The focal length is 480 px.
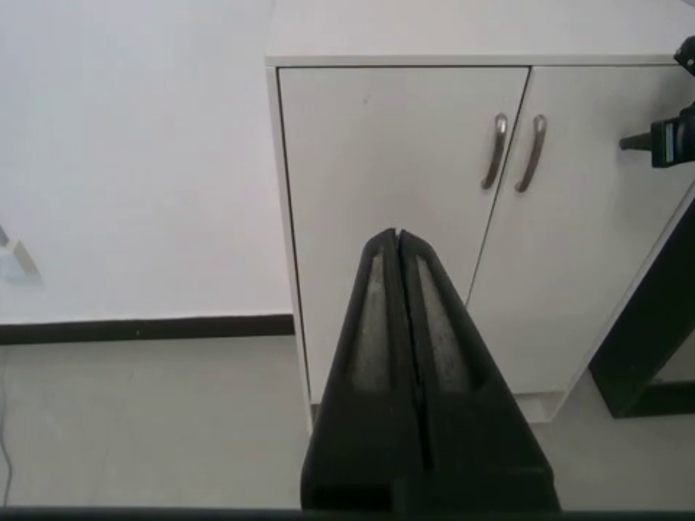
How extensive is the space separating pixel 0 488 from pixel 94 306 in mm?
389

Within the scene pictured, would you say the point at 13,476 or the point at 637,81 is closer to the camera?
the point at 637,81

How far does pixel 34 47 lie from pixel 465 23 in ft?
2.001

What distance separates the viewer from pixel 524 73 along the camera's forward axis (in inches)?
18.26

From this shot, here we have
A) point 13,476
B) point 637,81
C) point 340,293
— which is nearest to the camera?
point 637,81

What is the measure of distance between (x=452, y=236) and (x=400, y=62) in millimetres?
245

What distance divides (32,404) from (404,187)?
3.257ft

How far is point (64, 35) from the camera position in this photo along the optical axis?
2.228 feet

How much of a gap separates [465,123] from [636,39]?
20.1cm

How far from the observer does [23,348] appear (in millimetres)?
1132

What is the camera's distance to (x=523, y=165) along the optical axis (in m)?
0.541

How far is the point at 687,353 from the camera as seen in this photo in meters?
0.914

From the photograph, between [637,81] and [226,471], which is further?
[226,471]

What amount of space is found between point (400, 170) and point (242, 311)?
27.61 inches

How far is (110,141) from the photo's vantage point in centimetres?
79.4

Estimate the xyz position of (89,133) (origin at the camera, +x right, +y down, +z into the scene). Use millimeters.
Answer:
(-425, -208, 784)

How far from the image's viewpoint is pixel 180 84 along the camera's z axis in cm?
73.4

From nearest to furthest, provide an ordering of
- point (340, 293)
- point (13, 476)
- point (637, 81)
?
1. point (637, 81)
2. point (340, 293)
3. point (13, 476)

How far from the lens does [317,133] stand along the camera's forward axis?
1.581 ft

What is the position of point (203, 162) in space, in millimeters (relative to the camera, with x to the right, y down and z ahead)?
(-251, -170, 829)

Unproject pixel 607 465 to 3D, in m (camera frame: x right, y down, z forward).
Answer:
(0.558, 0.441, 0.989)

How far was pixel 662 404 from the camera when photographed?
1051 mm

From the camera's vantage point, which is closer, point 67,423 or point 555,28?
point 555,28
